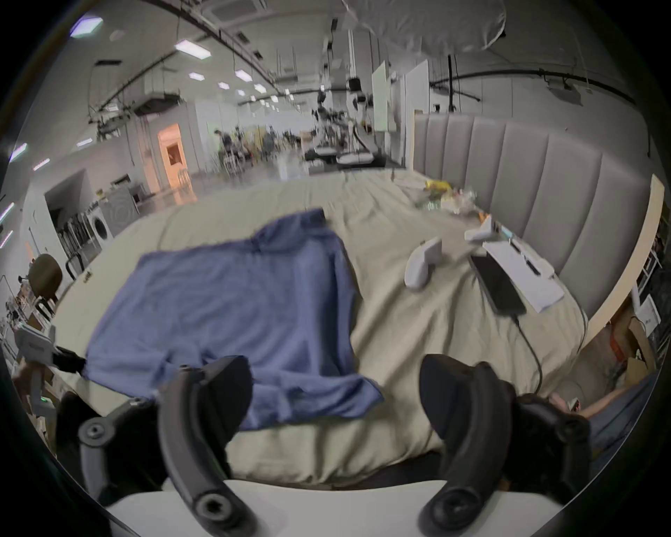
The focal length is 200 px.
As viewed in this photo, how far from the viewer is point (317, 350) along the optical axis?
22.6 cm

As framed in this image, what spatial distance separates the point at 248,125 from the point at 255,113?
0.496m

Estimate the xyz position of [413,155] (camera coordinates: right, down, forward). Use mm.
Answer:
(442, -645, 953)

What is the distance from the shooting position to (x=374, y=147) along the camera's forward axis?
2.526m

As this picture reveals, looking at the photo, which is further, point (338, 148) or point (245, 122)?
point (245, 122)

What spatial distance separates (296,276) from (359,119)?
2.734 m

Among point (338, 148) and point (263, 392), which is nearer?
point (263, 392)

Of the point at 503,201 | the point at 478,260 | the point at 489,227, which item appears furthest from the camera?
the point at 503,201

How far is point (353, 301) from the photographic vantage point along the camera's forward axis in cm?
30.0

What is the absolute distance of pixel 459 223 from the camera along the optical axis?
48.8cm

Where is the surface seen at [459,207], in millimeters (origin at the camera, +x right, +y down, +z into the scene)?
(370, -182, 502)

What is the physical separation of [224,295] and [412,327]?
324mm

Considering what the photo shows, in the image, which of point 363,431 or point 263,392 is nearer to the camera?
point 363,431

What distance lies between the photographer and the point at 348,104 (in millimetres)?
2157

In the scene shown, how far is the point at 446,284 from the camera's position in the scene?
1.047 ft

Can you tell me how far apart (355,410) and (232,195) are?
1018mm

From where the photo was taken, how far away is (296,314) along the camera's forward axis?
0.292 metres

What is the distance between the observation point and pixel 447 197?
0.546 meters

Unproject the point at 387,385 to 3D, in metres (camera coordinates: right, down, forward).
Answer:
(0.059, 0.135, 0.200)

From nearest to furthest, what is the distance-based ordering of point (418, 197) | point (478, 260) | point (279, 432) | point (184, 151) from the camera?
point (279, 432) → point (478, 260) → point (418, 197) → point (184, 151)

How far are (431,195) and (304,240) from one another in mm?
515

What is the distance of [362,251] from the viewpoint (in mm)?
410

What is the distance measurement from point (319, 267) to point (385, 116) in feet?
12.377
